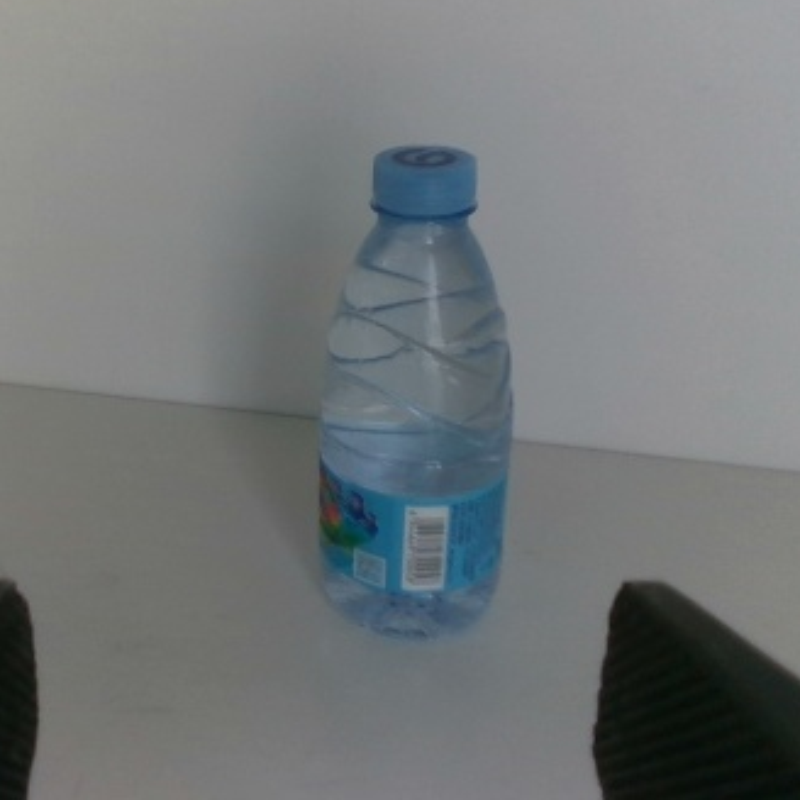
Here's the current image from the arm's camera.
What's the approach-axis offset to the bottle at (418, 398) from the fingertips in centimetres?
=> To be level with the bottle at (418, 398), the gripper must still advance 22.7 cm.
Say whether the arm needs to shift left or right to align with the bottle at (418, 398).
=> From the hand's current position, the bottle at (418, 398) is to the right.
